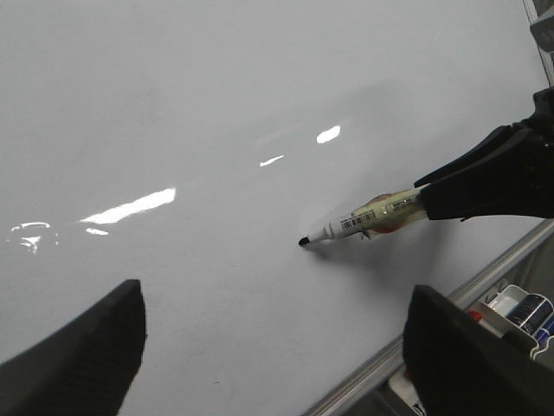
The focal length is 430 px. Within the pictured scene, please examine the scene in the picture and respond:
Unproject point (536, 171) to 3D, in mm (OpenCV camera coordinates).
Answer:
(142, -11, 237)

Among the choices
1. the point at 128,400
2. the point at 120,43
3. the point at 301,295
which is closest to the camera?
the point at 128,400

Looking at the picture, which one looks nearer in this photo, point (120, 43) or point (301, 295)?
point (120, 43)

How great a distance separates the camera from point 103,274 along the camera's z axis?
0.23 meters

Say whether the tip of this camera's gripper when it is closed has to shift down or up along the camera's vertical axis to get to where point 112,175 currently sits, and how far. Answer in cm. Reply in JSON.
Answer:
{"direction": "up", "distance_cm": 4.2}

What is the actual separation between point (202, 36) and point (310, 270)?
0.583 ft

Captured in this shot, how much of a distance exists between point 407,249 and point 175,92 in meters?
0.23

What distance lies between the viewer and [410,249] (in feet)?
1.21

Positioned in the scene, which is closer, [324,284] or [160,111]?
[160,111]

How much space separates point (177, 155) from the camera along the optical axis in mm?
266

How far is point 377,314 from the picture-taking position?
0.34 meters

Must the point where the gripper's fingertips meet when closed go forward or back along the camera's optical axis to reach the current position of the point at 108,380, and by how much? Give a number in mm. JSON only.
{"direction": "back", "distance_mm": 27}

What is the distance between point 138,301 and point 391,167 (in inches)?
11.92

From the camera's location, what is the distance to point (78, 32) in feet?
0.80

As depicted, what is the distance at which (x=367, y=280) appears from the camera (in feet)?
1.11

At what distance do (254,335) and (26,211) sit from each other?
152 mm

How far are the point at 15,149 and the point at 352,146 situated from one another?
0.23 m

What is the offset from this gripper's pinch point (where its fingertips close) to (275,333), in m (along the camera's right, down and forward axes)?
(-0.001, 0.062, 0.169)

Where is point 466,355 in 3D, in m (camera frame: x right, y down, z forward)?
(0.036, 0.032, 0.083)

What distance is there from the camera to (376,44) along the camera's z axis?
0.38 meters

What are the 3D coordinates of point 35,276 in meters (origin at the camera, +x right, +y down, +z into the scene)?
(-0.122, 0.043, 0.217)

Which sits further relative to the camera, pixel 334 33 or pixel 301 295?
pixel 334 33

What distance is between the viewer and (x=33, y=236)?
0.22m

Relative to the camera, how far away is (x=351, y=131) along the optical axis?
350 millimetres

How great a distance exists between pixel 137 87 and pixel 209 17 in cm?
7.4

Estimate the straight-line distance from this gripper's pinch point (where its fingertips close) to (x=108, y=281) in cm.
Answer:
15.1

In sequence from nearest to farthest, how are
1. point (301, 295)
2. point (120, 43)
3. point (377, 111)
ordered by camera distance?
point (120, 43) < point (301, 295) < point (377, 111)
